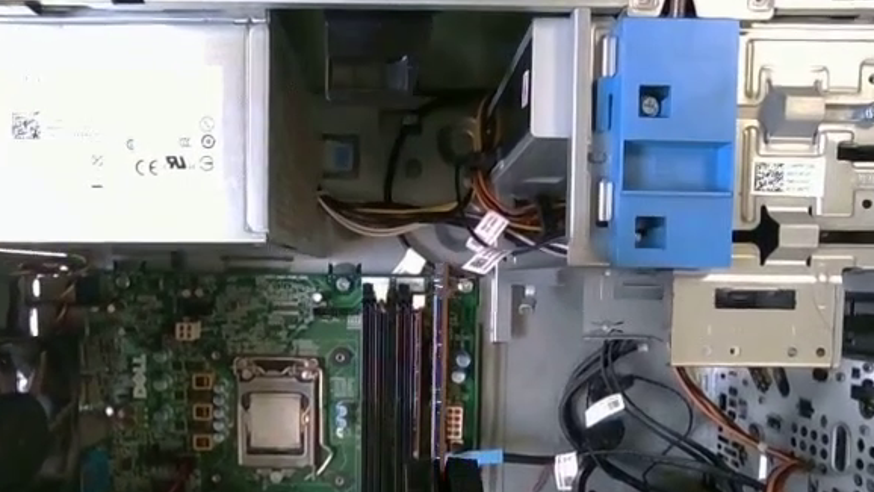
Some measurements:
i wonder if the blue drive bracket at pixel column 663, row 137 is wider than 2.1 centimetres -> Yes
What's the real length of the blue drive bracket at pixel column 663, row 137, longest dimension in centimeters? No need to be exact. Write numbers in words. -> Eight centimetres
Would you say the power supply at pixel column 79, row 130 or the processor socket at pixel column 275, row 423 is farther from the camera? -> The processor socket
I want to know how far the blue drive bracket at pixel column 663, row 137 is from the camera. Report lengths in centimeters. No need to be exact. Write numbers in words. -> Twenty centimetres
